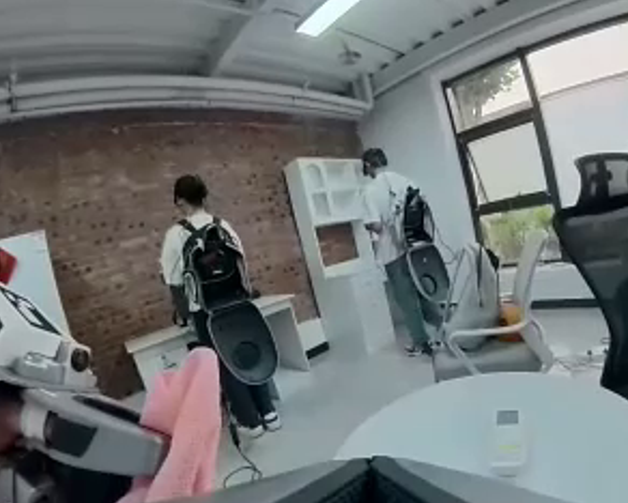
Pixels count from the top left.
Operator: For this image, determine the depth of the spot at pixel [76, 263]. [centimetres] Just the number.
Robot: 217.1
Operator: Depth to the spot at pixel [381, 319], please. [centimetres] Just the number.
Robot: 296.4
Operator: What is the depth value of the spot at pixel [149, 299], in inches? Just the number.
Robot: 95.6
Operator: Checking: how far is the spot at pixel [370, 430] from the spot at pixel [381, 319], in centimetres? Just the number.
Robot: 252.4
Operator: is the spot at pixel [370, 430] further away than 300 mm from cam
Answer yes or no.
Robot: Yes.
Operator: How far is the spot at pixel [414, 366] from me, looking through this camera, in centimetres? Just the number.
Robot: 228.9
